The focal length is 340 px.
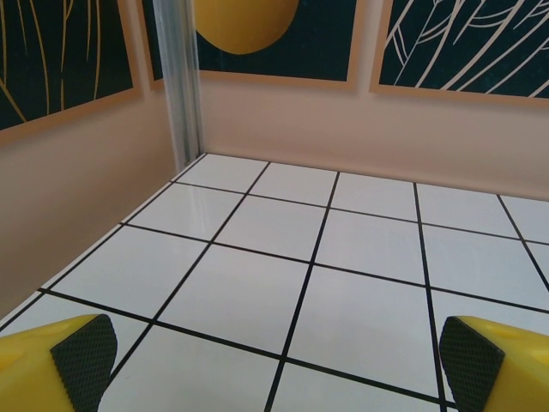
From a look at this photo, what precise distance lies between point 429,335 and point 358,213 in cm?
16.3

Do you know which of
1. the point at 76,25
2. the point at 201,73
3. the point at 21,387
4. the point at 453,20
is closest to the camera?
the point at 21,387

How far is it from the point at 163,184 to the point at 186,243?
0.560 ft

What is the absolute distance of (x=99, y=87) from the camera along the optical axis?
363mm

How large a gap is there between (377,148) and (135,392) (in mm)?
403

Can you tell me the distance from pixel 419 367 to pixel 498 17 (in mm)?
379

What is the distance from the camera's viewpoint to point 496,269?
0.30 meters

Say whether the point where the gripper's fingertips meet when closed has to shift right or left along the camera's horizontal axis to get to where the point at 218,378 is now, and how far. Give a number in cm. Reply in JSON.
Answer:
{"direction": "left", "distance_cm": 3.6}

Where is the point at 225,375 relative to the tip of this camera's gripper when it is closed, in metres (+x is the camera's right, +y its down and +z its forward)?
(-0.032, 0.072, 0.120)

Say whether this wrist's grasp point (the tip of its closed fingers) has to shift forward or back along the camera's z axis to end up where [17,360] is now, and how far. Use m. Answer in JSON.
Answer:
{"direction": "back", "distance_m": 0.026}

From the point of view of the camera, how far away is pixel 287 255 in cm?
31.7

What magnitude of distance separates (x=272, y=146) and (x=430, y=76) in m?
0.23

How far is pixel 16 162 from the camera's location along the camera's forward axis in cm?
28.1

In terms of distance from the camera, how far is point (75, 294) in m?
0.27

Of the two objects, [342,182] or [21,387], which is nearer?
[21,387]

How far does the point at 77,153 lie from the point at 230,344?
24.6 cm

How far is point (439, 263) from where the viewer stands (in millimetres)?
310

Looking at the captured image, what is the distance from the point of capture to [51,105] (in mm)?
311

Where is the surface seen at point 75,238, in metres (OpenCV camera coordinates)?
(-0.196, 0.030, 0.334)

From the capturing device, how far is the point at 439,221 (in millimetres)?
368

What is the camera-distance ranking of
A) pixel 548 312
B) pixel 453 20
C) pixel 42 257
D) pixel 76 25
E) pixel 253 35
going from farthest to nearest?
pixel 253 35 → pixel 453 20 → pixel 76 25 → pixel 42 257 → pixel 548 312

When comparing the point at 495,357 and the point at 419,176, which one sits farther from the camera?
the point at 419,176

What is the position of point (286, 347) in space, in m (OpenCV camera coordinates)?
(0.009, 0.096, 0.233)

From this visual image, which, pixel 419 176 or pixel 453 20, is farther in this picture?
pixel 419 176

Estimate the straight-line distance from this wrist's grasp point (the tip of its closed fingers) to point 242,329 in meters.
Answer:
0.16

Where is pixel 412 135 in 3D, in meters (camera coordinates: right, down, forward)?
(0.186, -0.097, 0.450)

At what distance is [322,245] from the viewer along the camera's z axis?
0.33 meters
